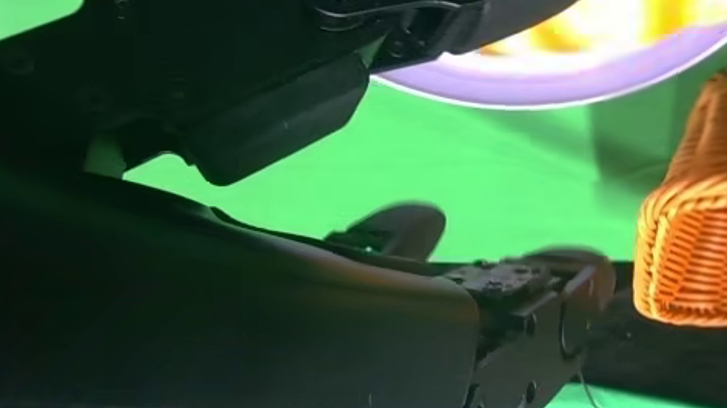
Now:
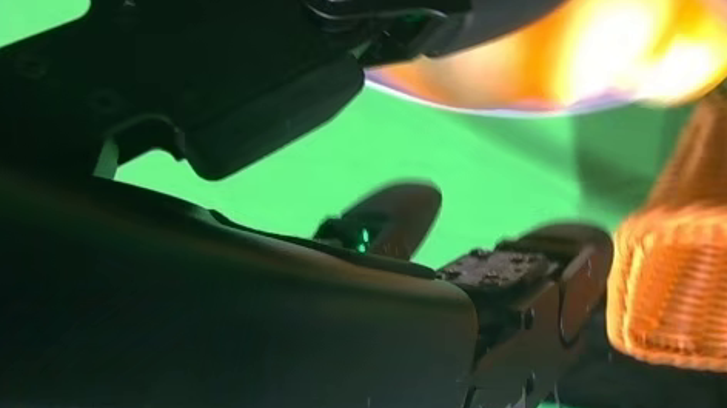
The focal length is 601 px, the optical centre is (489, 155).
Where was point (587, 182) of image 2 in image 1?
[605, 167]
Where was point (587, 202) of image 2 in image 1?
[606, 186]
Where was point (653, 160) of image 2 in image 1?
[666, 142]
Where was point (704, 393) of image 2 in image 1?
[722, 360]
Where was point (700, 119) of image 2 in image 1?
[706, 99]
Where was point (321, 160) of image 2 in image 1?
[353, 166]
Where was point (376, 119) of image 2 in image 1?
[407, 123]
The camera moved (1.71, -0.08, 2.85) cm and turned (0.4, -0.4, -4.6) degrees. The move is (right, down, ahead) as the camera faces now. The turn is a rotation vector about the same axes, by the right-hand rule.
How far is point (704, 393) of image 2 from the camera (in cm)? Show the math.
Same point in image 1: (722, 360)
Lens distortion: small
Without the rotation = (722, 360) rotated by (-0.4, 0.4, 4.6) degrees = (710, 384)
Shift in y = 384 - 393 = -9 px, too small to triangulate
Depth ≈ 75.3 cm
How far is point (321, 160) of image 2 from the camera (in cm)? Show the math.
Same point in image 1: (353, 166)
Lens distortion: small
Without the rotation = (353, 166) rotated by (-0.4, 0.4, 4.6) degrees = (357, 159)
Shift in x = 357 - 321 = 36 px
Pixels from centre = 357 - 489 = -132 px
Depth = (focal length · move right - pixels from centre · move ahead) / shift = (601 · 1.71 - (-132) · 2.85) / 36 = (1027.71 - (-376.2)) / 36 = 1403.91 / 36 = 39.0 cm
